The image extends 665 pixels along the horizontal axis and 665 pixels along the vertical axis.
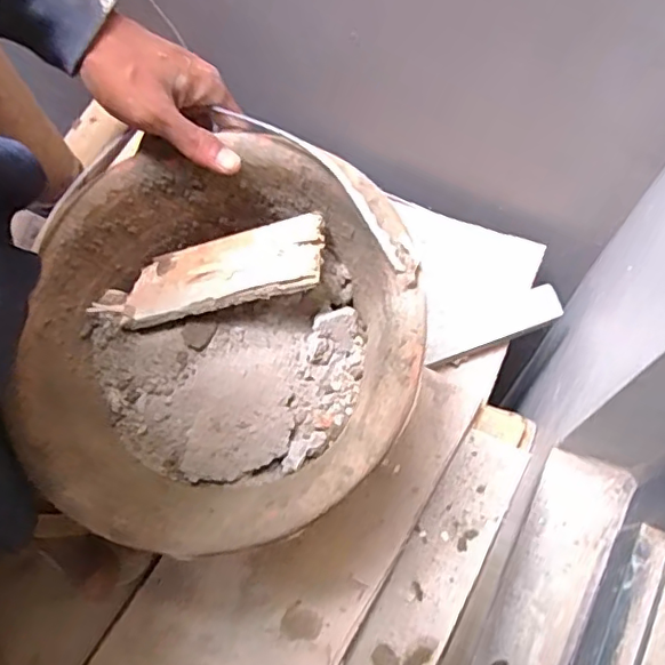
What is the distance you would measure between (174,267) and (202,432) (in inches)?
4.50

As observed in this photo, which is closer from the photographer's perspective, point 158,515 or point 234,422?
point 158,515

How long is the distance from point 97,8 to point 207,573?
38.3 centimetres

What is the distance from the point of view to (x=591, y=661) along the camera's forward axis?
31.9cm

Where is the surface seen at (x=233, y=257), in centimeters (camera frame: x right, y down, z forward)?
(-6.5, -4.9, 41.9)

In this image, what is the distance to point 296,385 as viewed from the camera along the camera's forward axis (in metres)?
0.430

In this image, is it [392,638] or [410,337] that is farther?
[392,638]

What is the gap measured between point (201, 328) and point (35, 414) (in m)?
0.117

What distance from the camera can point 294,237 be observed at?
0.411 metres

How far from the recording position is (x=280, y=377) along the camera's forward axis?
1.388 feet

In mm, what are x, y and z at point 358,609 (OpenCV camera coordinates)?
(18, 200, 455)

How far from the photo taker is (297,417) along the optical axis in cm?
43.3

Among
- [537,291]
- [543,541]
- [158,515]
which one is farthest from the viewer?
[537,291]

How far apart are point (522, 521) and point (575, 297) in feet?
1.115

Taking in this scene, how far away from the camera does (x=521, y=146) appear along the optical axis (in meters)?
0.627

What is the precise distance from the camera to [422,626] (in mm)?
461

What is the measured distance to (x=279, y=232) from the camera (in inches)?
16.46

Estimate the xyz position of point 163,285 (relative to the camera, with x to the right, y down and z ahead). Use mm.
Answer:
(-114, -32, 434)

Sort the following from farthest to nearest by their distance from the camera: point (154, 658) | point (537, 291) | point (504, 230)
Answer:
point (504, 230)
point (537, 291)
point (154, 658)

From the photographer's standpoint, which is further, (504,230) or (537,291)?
(504,230)

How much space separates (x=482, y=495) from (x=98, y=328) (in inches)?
12.07

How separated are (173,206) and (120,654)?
1.057 feet

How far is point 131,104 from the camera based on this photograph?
1.216 feet
